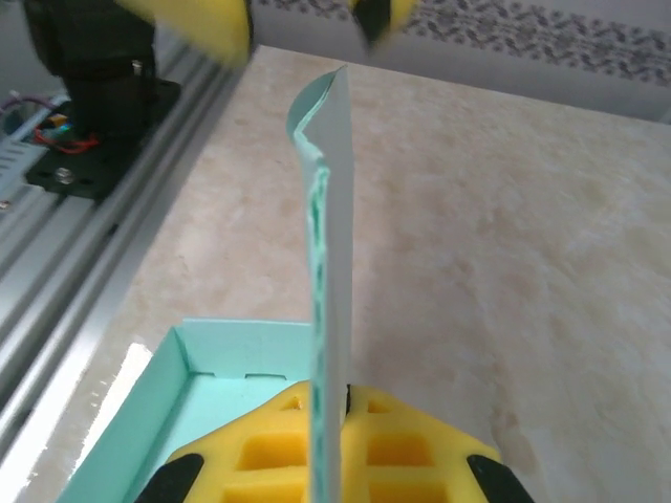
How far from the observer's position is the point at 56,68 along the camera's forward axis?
32.6 centimetres

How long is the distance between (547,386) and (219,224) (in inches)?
11.21

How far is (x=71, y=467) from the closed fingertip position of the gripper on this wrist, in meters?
0.207

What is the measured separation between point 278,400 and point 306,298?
232 mm

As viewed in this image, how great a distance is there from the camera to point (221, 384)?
0.253 meters

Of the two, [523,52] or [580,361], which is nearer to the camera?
[580,361]

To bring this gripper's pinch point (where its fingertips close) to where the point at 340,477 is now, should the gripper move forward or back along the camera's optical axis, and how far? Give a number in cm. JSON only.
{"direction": "back", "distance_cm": 3.4}

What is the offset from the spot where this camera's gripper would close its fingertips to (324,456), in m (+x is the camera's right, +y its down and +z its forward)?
(-0.002, -0.008, -0.038)

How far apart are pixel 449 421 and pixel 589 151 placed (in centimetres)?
44.2

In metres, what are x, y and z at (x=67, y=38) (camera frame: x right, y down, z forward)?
(-0.199, -0.162, 0.303)

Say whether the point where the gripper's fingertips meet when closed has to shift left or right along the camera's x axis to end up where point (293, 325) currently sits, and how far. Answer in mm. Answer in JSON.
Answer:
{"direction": "left", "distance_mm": 25}

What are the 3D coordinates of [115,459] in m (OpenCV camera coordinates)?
(-0.104, 0.096, 0.192)

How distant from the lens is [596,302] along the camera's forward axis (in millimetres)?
357

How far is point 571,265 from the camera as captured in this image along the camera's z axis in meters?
0.383

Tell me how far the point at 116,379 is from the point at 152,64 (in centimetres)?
28.5

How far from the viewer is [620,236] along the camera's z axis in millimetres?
424

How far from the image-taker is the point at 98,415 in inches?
9.41

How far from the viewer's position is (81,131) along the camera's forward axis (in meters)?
0.385

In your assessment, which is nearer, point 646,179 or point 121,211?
point 121,211

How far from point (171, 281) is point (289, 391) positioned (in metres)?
0.248

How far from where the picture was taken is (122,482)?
0.197 meters

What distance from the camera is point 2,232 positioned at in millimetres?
312

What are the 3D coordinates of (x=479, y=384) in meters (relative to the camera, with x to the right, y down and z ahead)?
(0.101, 0.090, 0.289)

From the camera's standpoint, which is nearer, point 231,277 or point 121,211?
point 231,277

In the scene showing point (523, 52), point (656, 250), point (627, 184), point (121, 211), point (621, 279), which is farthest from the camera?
point (523, 52)

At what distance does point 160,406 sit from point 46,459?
65 millimetres

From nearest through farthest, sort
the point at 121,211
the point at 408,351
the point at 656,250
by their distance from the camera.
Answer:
1. the point at 408,351
2. the point at 121,211
3. the point at 656,250
